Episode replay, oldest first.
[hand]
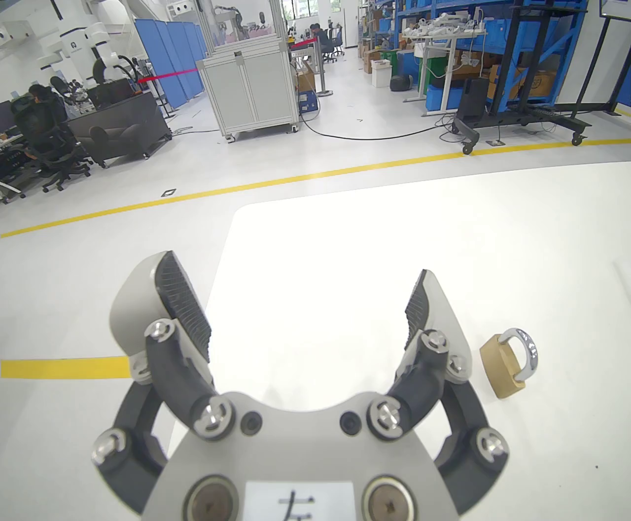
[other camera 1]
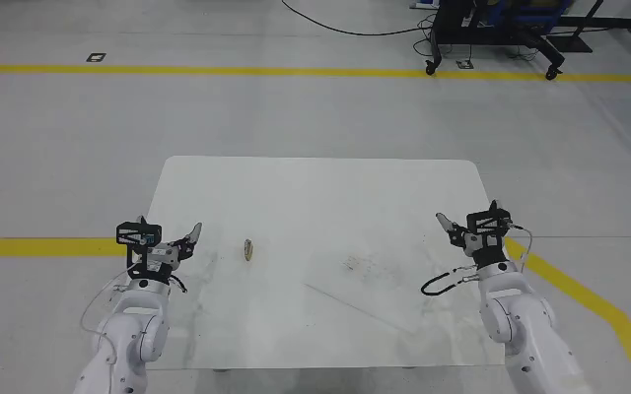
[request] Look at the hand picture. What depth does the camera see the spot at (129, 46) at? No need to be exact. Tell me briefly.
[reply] That's 3.9 m.
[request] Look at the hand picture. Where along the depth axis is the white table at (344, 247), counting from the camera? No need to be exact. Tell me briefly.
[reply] The depth is 0.4 m.
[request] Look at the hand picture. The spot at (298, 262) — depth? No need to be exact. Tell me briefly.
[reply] It's about 0.4 m away.
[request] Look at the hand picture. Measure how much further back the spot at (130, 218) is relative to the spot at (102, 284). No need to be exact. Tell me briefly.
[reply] Approximately 0.5 m.
